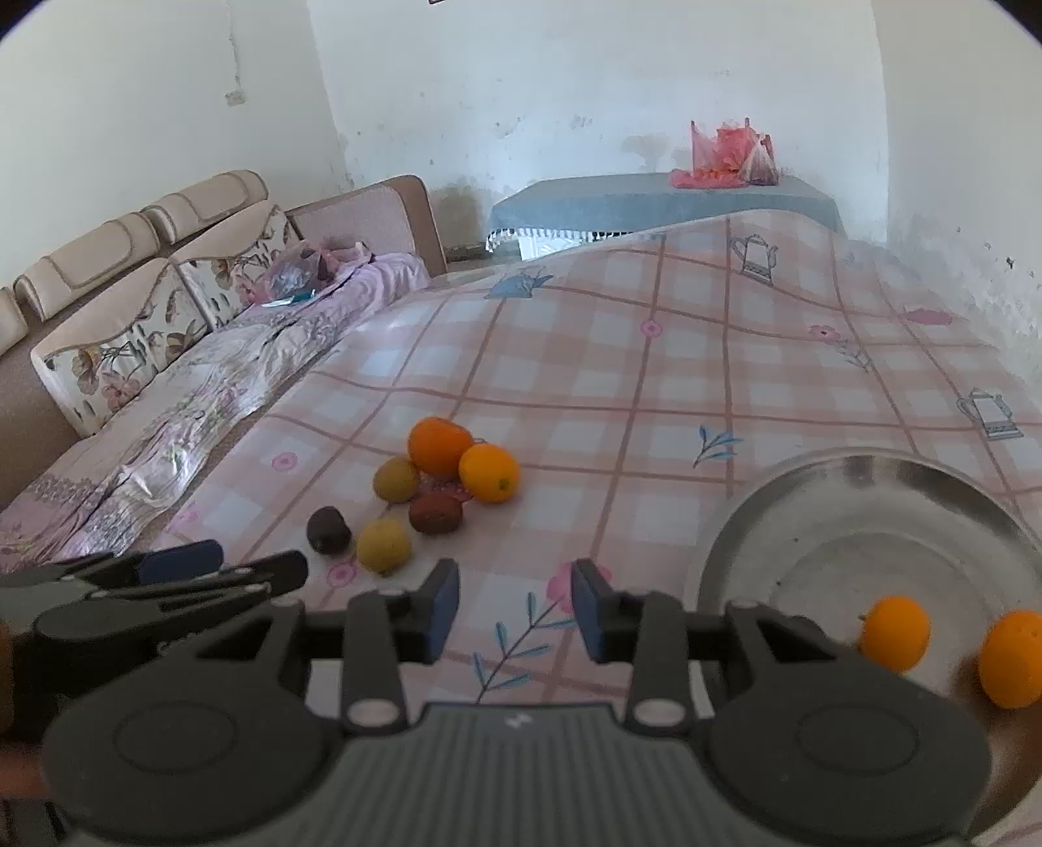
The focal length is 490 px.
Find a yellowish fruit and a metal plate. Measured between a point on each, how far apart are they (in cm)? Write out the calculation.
Yellowish fruit: pixel (385, 545), depth ≈ 23.5 cm
Metal plate: pixel (837, 530), depth ≈ 20.3 cm
Gap across the image ≈ 22.6 cm
Depth gap = 23.5 − 20.3 = 3.2 cm
Straight-line distance = √(gap across the image² + depth gap²) = √(22.6² + 3.2²) = 22.8 cm
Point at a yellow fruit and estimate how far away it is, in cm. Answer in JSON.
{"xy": [895, 633], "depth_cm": 13.2}
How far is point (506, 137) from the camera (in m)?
2.04
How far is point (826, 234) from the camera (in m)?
0.42
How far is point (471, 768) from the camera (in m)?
0.05
